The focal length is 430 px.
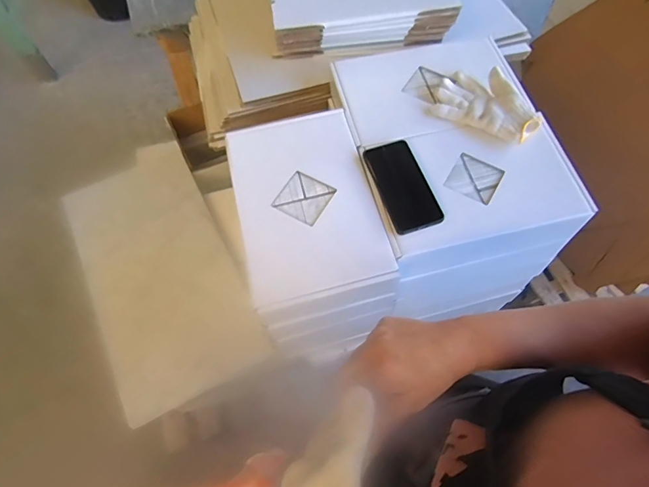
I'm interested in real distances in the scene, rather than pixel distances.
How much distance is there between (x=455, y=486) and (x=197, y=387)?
0.67m

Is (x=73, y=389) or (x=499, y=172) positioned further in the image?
(x=73, y=389)

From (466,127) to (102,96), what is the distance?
1890 mm

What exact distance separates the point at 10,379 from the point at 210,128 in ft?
3.76

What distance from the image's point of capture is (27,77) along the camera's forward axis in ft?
6.45

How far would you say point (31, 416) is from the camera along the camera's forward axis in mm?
1428

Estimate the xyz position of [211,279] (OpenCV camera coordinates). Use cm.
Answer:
(-25.5, 8.3, 99.6)

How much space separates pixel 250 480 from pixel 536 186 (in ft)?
2.23

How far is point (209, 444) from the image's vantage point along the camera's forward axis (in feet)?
4.13

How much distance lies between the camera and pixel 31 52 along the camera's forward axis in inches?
74.14

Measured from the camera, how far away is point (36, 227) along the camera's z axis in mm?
1654

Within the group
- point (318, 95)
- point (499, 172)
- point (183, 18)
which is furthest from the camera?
point (183, 18)

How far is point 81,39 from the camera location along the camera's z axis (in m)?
2.30

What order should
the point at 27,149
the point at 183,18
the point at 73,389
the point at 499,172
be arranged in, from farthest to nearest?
the point at 27,149, the point at 73,389, the point at 183,18, the point at 499,172

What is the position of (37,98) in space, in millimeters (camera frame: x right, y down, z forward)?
(-1249, -633, 1954)

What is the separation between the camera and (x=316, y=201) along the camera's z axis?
682 mm

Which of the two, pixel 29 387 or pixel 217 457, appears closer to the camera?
pixel 217 457

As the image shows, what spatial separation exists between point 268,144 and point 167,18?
0.80m

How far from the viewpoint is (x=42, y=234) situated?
163.8cm

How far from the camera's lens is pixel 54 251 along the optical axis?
5.265ft

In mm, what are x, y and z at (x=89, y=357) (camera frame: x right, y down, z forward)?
(-761, 372, 1447)

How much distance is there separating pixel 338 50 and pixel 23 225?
1425 mm

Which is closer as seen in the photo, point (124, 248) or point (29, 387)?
point (124, 248)
